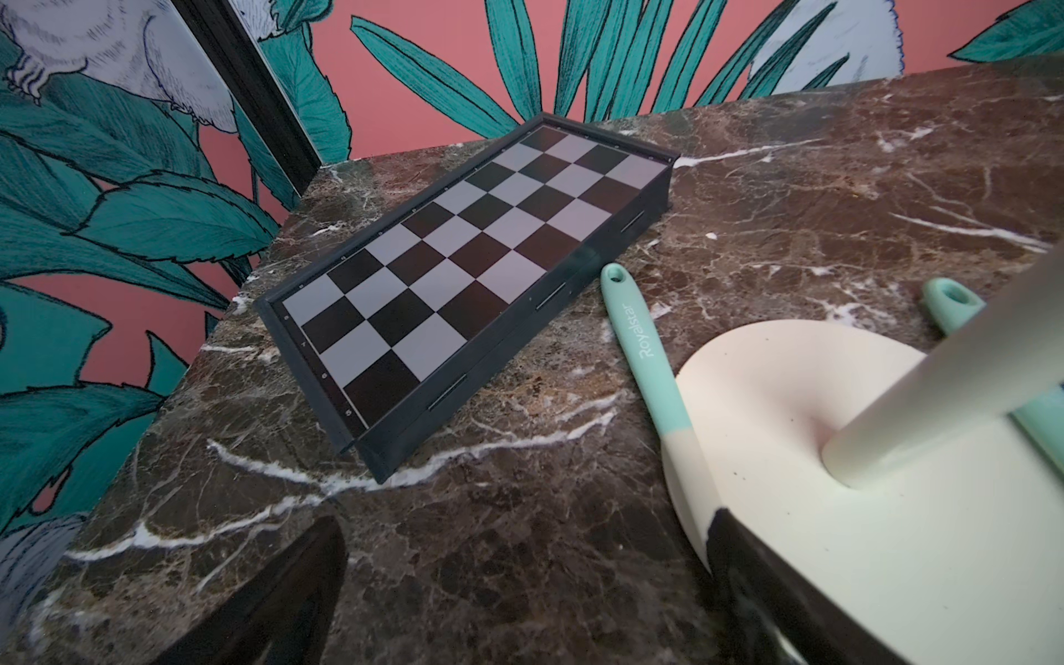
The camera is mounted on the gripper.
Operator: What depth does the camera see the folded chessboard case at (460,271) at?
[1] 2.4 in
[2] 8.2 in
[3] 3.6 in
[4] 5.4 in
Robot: 2
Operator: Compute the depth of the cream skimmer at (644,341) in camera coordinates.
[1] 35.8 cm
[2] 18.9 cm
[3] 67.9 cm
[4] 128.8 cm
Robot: 2
